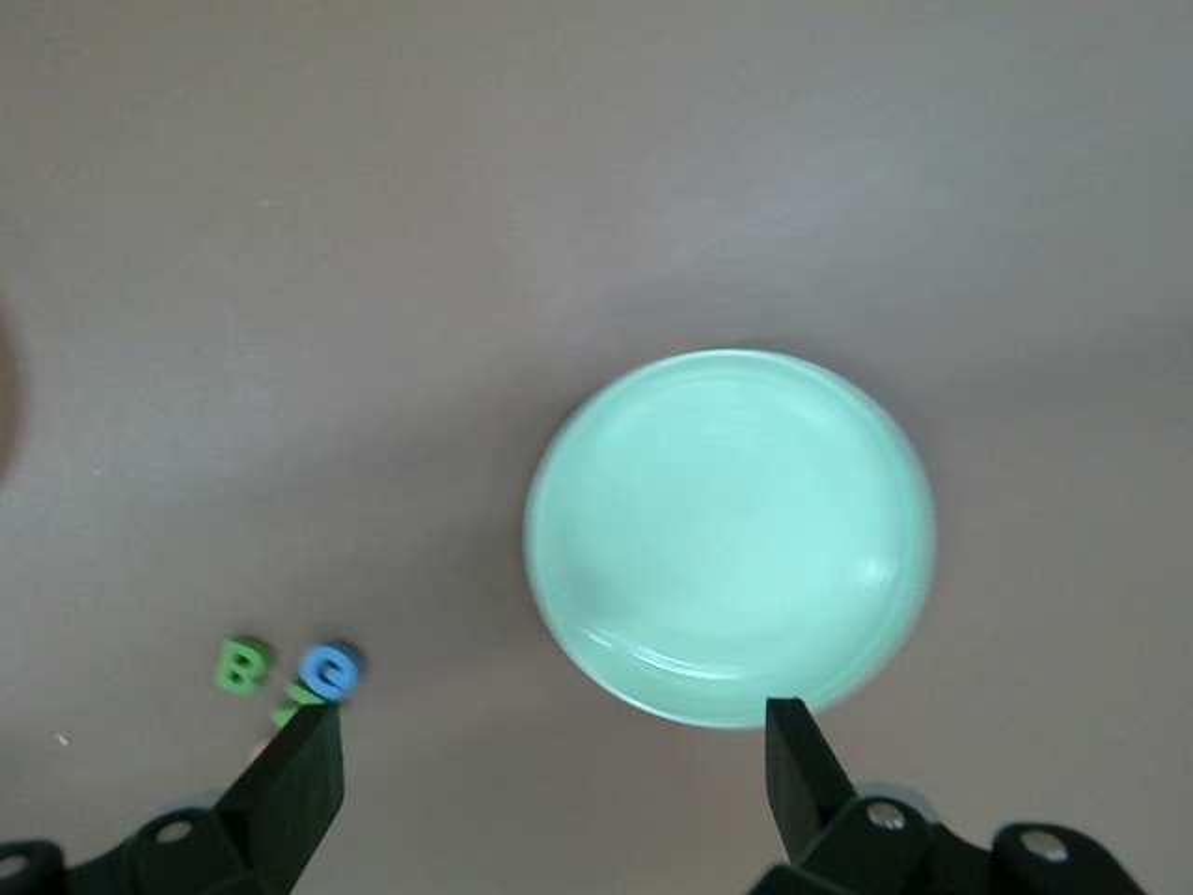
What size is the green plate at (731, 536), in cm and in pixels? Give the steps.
Real size ≈ 20.1 cm
Opposite edges: (526, 538), (932, 538)
Apparent size = 932 - 526 = 406 px
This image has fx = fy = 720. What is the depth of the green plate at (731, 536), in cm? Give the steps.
Depth = focal length * real size / apparent size = 720 * 20.1 / 406 = 35.6 cm
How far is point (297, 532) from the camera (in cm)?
40.5
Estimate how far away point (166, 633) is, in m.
0.423
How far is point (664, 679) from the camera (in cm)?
39.0
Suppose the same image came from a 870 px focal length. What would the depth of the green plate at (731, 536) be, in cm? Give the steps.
Depth = focal length * real size / apparent size = 870 * 20.1 / 406 = 43.1 cm
